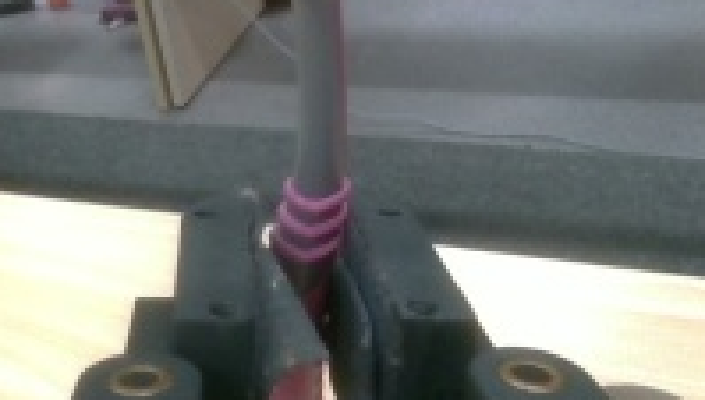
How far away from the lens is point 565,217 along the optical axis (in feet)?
4.528

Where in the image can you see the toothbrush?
[313, 136]

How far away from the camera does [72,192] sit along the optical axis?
4.923ft

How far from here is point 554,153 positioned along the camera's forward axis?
1.484 metres

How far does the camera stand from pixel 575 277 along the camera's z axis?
1.057 ft

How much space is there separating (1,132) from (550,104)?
3.873 ft

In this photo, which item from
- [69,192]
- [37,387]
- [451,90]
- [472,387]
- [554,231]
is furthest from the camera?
[451,90]

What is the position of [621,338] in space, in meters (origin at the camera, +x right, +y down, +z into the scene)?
(0.094, 0.050, 0.296)

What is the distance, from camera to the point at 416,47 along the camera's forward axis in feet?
6.047

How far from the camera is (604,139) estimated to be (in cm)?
150.7

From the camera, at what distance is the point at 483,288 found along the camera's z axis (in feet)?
1.053

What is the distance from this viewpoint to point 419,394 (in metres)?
0.079

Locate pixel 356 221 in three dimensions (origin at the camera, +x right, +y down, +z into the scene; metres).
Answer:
(0.000, 0.003, 0.096)

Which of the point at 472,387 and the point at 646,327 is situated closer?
the point at 472,387

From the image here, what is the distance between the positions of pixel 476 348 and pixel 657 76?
172.2 centimetres

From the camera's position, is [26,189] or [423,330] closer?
[423,330]

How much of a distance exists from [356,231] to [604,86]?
1.654 m

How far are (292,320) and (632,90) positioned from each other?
1.655 m
